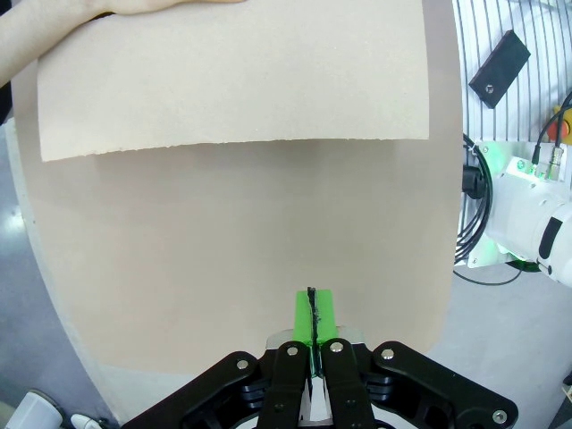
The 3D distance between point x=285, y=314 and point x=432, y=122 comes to 0.308 m.
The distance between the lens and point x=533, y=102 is 0.447 m.
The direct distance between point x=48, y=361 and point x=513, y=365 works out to 3.108 m.
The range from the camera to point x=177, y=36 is 0.200 m.
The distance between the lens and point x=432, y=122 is 0.338 m.
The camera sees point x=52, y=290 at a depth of 1.502 m.
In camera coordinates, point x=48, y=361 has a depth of 1.729 m.
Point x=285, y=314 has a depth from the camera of 0.427 m.
